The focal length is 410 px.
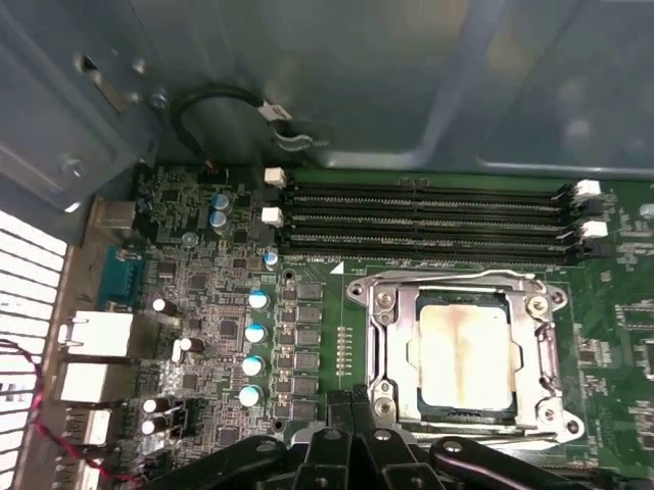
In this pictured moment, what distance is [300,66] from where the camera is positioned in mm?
146

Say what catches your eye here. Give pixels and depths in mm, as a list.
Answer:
- thin silvery metal-frame cpu cover [393,338]: 178 mm
- pale silvery-beige square cpu [465,352]: 174 mm
- green circuit board [327,327]: 185 mm

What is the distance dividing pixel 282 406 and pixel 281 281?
0.182 ft

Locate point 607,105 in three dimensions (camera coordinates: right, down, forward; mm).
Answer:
(109, -56, 155)

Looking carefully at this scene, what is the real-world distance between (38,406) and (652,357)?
0.254 metres

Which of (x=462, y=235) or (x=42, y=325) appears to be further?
(x=462, y=235)

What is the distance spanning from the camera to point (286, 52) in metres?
0.140

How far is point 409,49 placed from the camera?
5.34 inches

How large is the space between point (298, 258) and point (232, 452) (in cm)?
10.8

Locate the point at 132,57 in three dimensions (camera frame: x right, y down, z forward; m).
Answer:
(-0.066, -0.066, 0.137)

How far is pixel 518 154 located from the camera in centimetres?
19.2

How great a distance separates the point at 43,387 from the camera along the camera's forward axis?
0.146 meters

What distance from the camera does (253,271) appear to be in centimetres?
19.2

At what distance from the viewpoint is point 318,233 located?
0.644 ft

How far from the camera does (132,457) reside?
0.169 meters

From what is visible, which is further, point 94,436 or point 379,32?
point 94,436

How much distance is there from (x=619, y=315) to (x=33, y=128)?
24.2 cm
